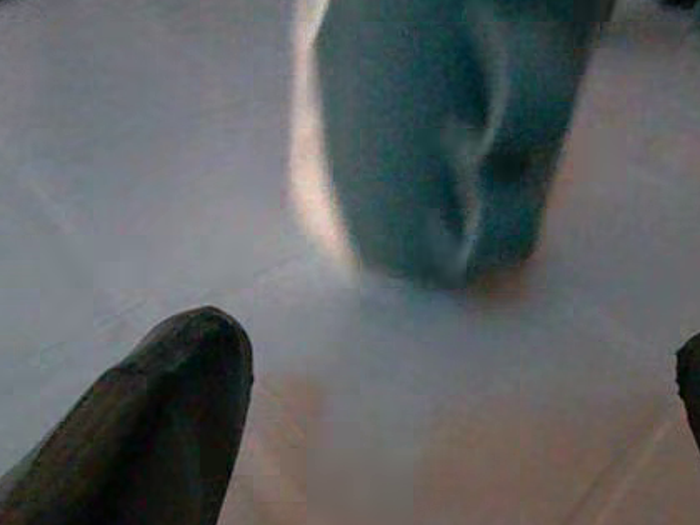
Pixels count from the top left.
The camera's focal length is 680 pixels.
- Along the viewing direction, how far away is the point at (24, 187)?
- 24.9 cm
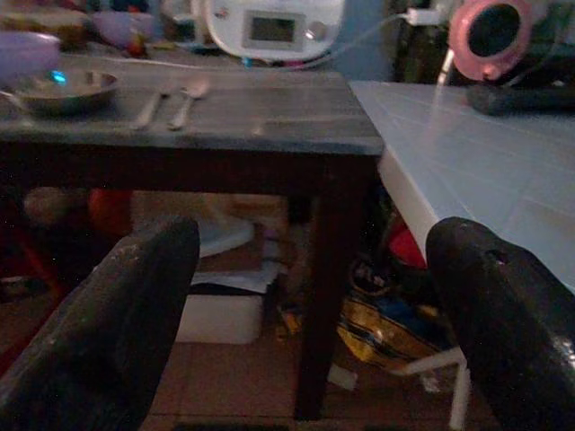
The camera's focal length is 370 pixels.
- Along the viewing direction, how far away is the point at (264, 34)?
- 69.8 cm
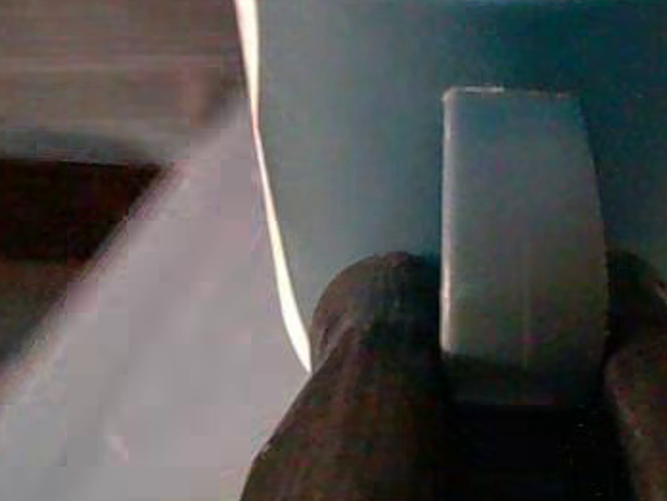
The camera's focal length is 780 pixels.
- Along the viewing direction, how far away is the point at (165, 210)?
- 29.4 cm
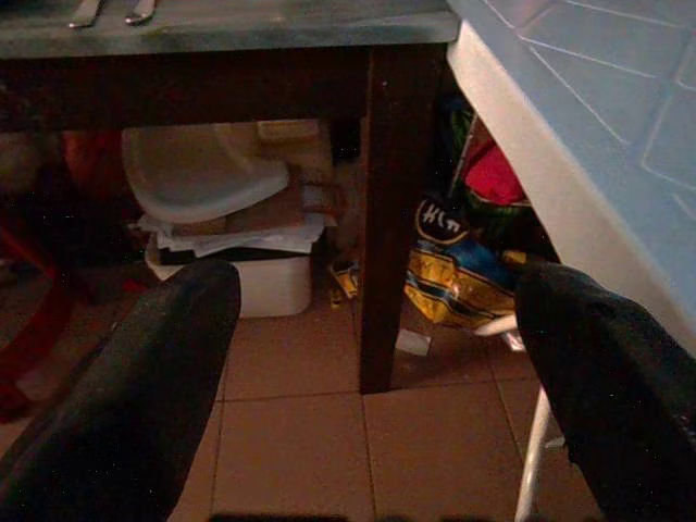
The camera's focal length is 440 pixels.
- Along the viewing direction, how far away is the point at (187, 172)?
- 86.4 cm
